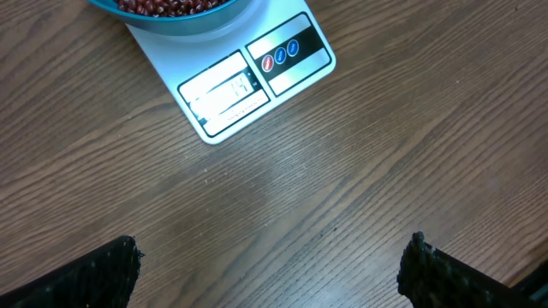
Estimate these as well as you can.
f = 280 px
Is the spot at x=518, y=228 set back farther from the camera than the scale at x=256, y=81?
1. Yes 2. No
1

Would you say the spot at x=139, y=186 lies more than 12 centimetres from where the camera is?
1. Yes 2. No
1

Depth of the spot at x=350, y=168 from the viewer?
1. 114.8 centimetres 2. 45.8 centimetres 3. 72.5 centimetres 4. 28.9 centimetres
4

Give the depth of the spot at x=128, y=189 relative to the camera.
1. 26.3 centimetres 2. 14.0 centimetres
1

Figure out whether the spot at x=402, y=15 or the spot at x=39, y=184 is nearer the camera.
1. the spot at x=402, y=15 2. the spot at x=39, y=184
2

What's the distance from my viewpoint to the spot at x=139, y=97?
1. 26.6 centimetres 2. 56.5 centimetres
1

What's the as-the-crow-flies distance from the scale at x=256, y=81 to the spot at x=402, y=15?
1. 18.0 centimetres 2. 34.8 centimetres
1

